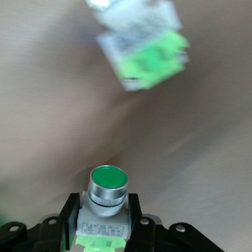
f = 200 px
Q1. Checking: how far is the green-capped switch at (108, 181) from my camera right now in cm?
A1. 13.1

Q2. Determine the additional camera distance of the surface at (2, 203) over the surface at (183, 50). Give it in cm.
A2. 2.9

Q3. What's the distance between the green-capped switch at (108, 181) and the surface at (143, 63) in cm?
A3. 7.5

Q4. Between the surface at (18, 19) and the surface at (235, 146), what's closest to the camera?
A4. surface at (18, 19)

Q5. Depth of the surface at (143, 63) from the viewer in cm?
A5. 10.8

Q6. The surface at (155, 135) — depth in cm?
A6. 15.7

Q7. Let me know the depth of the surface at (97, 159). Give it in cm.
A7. 15.9

